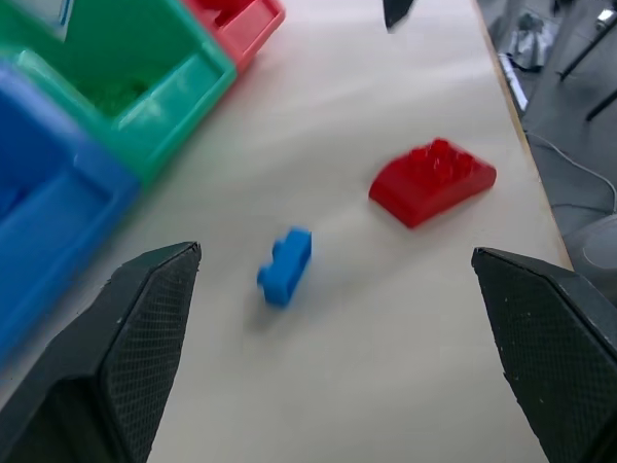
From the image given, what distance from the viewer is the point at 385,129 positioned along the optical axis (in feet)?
0.877

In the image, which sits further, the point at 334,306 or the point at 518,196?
the point at 518,196

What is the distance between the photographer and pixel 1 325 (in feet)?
0.400

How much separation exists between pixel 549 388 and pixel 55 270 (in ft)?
0.481

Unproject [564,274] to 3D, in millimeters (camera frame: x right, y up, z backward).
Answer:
(49, -8, -77)

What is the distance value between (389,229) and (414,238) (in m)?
0.013

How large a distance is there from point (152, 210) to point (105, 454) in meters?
0.164

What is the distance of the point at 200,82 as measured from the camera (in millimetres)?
234

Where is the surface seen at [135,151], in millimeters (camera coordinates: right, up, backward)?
(-76, 35, -178)

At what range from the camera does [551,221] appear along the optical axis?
209mm

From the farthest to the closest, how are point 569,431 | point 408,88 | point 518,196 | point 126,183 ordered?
point 408,88, point 518,196, point 126,183, point 569,431

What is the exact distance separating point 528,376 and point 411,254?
4.52 inches

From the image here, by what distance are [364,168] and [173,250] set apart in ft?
0.545

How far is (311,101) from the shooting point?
0.296m

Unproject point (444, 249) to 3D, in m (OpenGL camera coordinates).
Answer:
(0.065, -0.009, -0.194)

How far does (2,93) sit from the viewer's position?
145 mm

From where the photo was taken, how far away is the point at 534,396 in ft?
0.246

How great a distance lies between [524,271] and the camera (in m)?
0.081

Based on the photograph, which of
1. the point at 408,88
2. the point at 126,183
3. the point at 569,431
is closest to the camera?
the point at 569,431

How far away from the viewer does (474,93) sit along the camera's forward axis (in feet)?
1.000

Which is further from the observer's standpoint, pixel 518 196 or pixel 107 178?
pixel 518 196

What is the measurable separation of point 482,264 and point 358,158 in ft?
0.509
